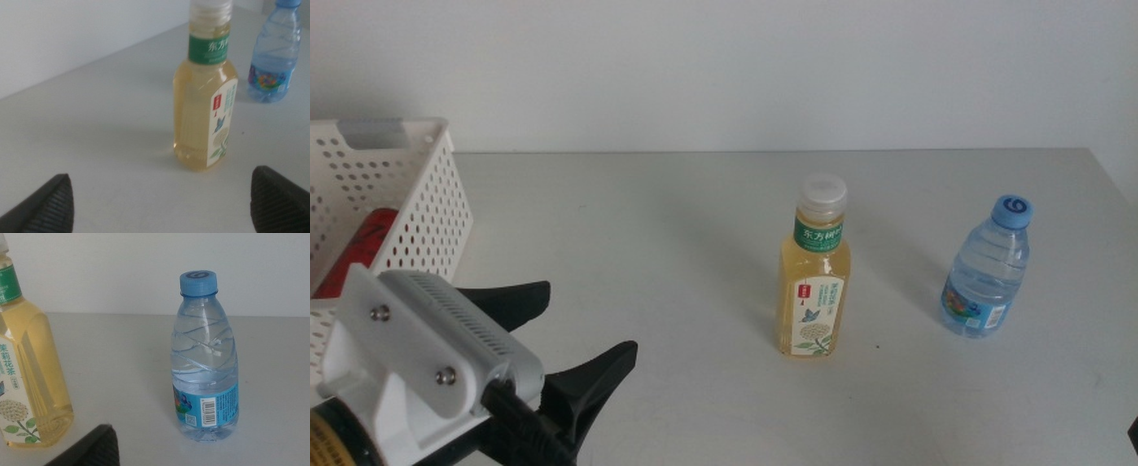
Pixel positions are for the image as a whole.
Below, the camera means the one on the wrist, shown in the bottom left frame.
How long is a straight line from the fingertips to the tea bottle at (7, 346) (inches)?

9.8 inches.

